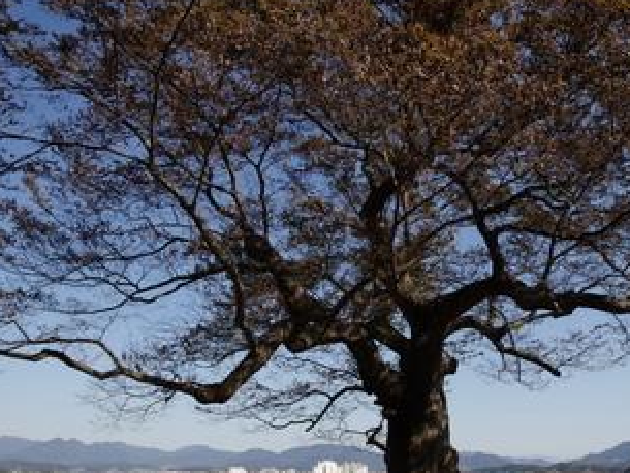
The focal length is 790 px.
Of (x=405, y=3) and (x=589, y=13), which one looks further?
(x=405, y=3)

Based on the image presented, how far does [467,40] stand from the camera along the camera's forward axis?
11940 millimetres

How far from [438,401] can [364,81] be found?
8.92 metres

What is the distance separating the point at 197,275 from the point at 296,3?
5.48 m

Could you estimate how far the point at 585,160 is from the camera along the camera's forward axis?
12.3 m

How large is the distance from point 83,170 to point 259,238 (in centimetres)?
321

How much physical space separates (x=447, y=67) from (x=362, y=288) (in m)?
5.40

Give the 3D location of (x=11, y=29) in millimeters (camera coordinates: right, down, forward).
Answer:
(-4400, -3021, 12117)

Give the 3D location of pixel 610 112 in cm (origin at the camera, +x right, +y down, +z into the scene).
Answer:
(462, -194, 1202)

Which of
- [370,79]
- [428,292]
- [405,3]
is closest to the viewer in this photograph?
[370,79]

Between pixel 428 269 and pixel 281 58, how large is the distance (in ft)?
21.4

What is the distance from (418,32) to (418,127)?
1409 millimetres

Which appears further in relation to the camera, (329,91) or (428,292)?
(428,292)

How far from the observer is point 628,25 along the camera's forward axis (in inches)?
457

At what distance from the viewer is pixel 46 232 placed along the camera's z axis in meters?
13.9

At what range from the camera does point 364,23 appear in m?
12.2

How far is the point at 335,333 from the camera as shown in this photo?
1564 centimetres

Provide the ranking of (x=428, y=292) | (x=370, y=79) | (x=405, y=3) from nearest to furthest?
(x=370, y=79) < (x=405, y=3) < (x=428, y=292)

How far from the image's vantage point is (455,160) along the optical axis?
13.2 metres

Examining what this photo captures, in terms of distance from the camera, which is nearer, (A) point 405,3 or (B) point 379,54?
(B) point 379,54

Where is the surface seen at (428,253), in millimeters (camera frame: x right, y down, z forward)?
(2325, 331, 15909)

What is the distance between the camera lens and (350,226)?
14.2 m

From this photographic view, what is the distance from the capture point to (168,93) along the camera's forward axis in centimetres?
1255
